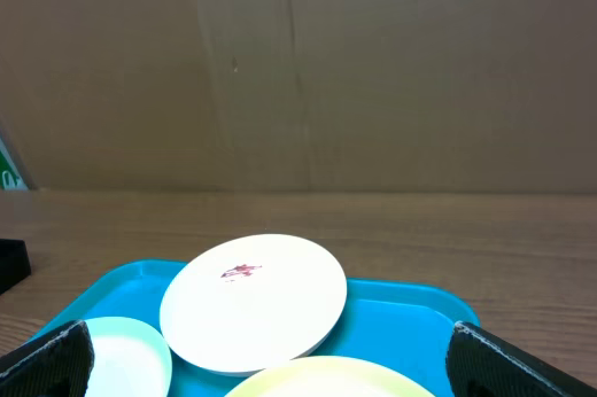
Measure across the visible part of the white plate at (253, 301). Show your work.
True size: about 18.4 cm
Edge pixels: (162, 333), (344, 272)
Size in pixels = sqrt((344 - 162)^2 + (333 - 272)^2) = 192 px
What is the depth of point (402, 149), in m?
0.572
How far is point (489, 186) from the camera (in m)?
0.553
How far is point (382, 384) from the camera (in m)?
0.268
